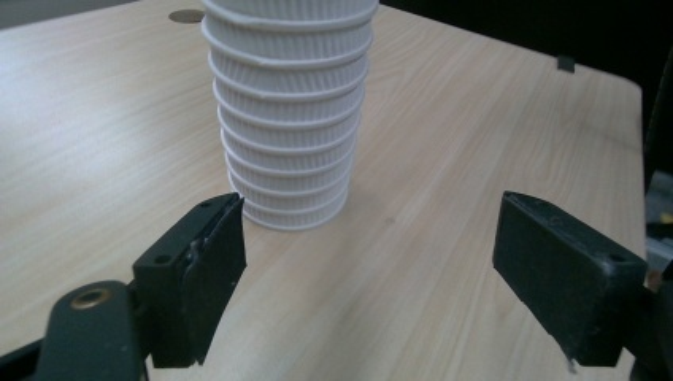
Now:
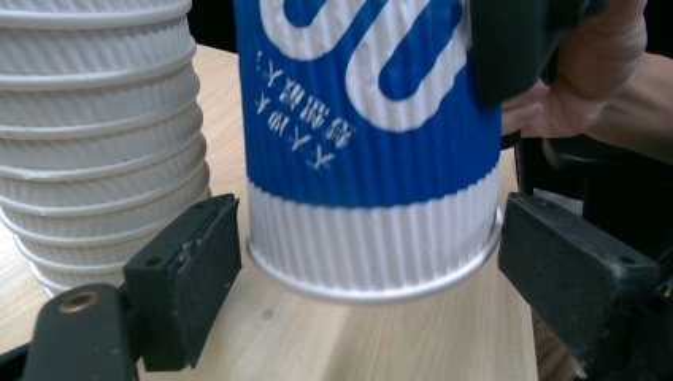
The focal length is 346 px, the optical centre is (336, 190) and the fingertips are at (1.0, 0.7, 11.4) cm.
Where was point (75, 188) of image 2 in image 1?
[287, 76]
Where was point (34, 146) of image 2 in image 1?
[272, 37]
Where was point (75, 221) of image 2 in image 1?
[281, 106]
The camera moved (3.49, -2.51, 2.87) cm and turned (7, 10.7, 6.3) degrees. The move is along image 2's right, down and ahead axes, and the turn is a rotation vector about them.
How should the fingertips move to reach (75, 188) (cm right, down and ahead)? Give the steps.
Match in image 1: (287, 76)
Lens distortion: small
With the camera's turn undone = (287, 76) rotated by (-7, -10.7, -6.3) degrees = (211, 127)
Parallax in x = 211 - 75 = 136 px
Pixels from centre = 211 - 336 = -125 px
Depth = (focal length · move right - pixels from centre · move ahead) / parallax = (346 · 3.49 - (-125) · 2.87) / 136 = (1207.54 - (-358.75)) / 136 = 1566.29 / 136 = 11.5 cm
Right of the camera = (x - centre x) · depth / focal length = (75 - 336) · 11.5 / 346 = -8.7 cm
Down from the camera = (y - centre y) · depth / focal length = (188 - 190) · 11.5 / 346 = -0.1 cm
From the fingertips = (right, down, depth) - fingertips = (-8.7, -0.1, 11.5) - (1.0, 0.7, 11.4) = (-9.7, -0.8, 0.1) cm
Would the fingertips close on that exact spot? no
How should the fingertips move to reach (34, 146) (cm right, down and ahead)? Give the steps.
Match in image 1: (272, 37)
Lens distortion: small
With the camera's turn undone = (272, 37) rotated by (-7, -10.7, -6.3) degrees = (192, 90)
Parallax in x = 192 - 34 = 158 px
Pixels from centre = 192 - 336 = -144 px
Depth = (focal length · move right - pixels from centre · move ahead) / parallax = (346 · 3.49 - (-144) · 2.87) / 158 = (1207.54 - (-413.28)) / 158 = 1620.82 / 158 = 10.3 cm
Right of the camera = (x - centre x) · depth / focal length = (34 - 336) · 10.3 / 346 = -9.0 cm
Down from the camera = (y - centre y) · depth / focal length = (146 - 190) · 10.3 / 346 = -1.3 cm
From the fingertips = (right, down, depth) - fingertips = (-9.0, -1.3, 10.3) - (1.0, 0.7, 11.4) = (-10.0, -2.0, -1.1) cm
Would the fingertips close on that exact spot? no
